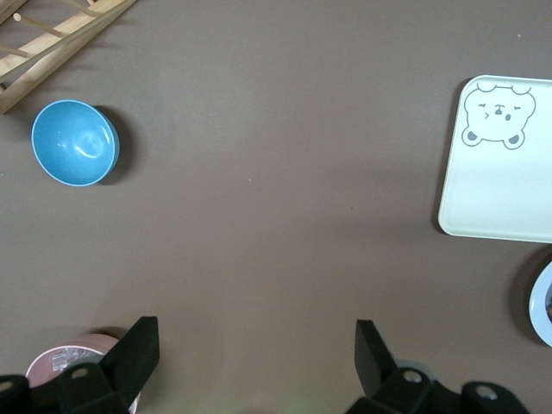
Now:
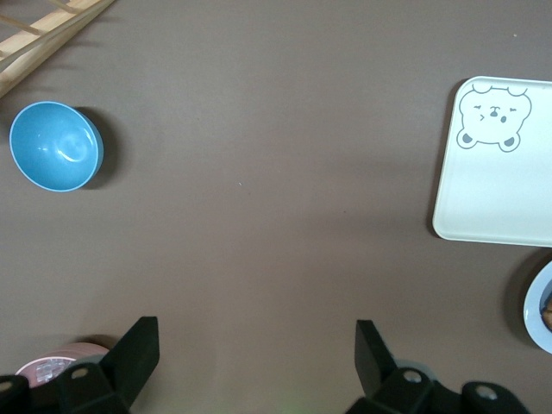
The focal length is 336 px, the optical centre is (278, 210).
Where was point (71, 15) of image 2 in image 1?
[91, 18]
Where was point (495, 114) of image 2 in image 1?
[500, 112]
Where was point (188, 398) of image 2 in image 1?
[197, 391]
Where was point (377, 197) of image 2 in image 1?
[383, 193]
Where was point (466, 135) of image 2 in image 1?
[471, 133]
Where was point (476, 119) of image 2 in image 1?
[481, 117]
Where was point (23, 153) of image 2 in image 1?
[44, 149]
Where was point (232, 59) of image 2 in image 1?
[243, 59]
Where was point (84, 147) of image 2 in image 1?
[100, 143]
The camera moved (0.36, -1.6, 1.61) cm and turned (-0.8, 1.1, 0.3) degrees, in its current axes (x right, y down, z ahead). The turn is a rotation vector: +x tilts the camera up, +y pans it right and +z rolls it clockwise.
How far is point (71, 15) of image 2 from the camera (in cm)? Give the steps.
Same point in image 1: (91, 18)
Lens distortion: small
Corrected for the turn = (91, 18) rotated by (0.8, -1.1, -0.3) degrees = (80, 11)
Disparity in x = 80 - 71 = 9 px, too small to triangulate
Estimated depth ~ 47.6 cm
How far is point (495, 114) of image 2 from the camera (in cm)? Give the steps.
Same point in image 1: (500, 112)
Lens distortion: small
Corrected for the turn = (500, 112) rotated by (0.8, -1.1, -0.3) degrees = (491, 107)
Disparity in y = 107 - 114 = -7 px, too small to triangulate
Estimated depth ~ 53.2 cm
